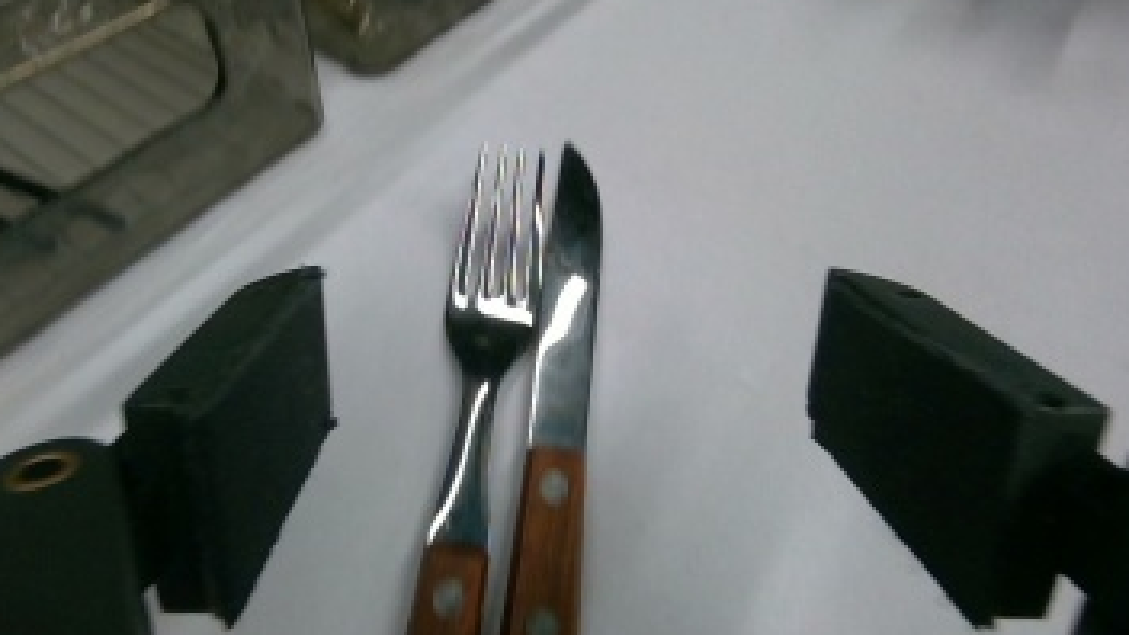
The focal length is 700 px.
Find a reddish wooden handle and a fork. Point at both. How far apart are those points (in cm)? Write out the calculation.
Reddish wooden handle: at (540, 620), depth ≈ 13.0 cm
Fork: at (498, 258), depth ≈ 19.4 cm
Offset across the image ≈ 6.9 cm
Depth offset = 19.4 - 13.0 = 6.4 cm
Distance = √(offset across the image² + depth offset²) = √(6.9² + 6.4²) = 9.4 cm
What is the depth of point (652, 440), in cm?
16.4
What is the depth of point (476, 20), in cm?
26.6
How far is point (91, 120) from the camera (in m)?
0.216
